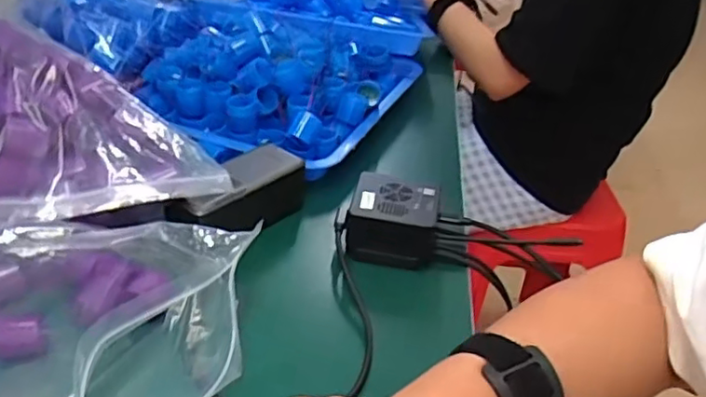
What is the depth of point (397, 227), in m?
0.547
